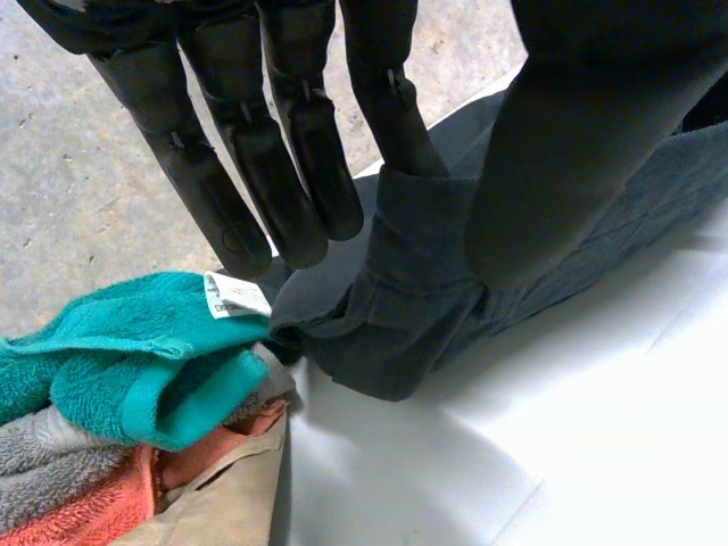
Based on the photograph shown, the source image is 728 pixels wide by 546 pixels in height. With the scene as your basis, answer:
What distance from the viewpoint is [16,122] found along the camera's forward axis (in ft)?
1.591

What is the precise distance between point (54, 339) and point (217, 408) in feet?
0.292

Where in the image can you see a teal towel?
[124,353]

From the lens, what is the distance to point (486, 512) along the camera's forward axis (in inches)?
6.62

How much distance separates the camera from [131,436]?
0.609 feet

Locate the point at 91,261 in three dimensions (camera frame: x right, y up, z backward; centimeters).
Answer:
(-33.5, 1.9, -54.3)

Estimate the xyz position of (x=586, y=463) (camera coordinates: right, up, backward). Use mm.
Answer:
(86, -72, -171)

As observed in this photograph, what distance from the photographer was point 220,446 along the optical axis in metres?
0.220

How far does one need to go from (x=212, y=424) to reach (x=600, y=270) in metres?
0.216

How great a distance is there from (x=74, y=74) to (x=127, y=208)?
158 mm

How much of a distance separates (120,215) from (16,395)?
38.6 centimetres

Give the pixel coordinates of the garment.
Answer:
(387, 308)

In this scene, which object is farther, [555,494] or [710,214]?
[710,214]

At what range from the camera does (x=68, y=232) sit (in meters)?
0.526

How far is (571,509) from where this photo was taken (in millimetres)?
159

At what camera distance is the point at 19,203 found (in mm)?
498

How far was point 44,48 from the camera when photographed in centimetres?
48.8

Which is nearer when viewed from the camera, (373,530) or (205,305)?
(373,530)

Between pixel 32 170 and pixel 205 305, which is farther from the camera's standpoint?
pixel 32 170
